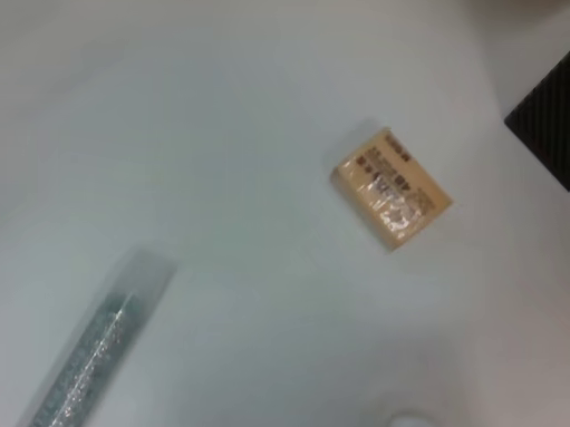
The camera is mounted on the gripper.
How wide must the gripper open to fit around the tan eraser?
3.2 centimeters
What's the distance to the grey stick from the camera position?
20.4 centimeters
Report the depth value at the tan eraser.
20.7 centimeters
